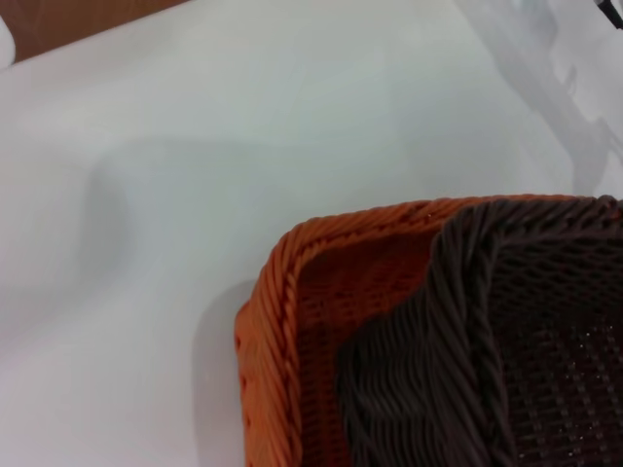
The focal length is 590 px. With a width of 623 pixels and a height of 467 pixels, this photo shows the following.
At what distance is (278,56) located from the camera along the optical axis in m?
0.350

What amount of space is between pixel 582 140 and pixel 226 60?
1.133 feet

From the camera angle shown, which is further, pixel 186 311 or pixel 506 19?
pixel 506 19

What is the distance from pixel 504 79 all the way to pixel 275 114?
0.717ft

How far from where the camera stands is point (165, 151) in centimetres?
30.6

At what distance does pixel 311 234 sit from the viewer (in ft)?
0.824

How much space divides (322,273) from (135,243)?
0.098m

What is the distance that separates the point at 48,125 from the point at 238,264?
11.6 centimetres

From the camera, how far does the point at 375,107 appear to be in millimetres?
390

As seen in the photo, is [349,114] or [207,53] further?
[349,114]

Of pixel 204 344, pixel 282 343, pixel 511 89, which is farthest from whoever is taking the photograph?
pixel 511 89

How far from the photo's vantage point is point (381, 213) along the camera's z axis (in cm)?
27.6

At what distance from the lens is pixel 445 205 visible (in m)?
0.309

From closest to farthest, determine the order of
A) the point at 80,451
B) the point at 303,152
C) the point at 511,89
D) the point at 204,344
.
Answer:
the point at 80,451 < the point at 204,344 < the point at 303,152 < the point at 511,89

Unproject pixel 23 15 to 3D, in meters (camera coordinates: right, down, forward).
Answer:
(-0.135, -0.101, 0.273)

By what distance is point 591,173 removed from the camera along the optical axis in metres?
0.528

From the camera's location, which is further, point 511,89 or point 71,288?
point 511,89

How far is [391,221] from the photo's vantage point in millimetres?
279

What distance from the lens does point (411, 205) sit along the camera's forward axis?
28.9 centimetres

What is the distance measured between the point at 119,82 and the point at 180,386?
15.6 cm

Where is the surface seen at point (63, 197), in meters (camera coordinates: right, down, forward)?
(-0.118, -0.017, 0.276)

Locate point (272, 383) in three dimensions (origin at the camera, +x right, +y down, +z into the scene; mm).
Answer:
(-18, 59, 233)

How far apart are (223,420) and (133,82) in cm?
18.1
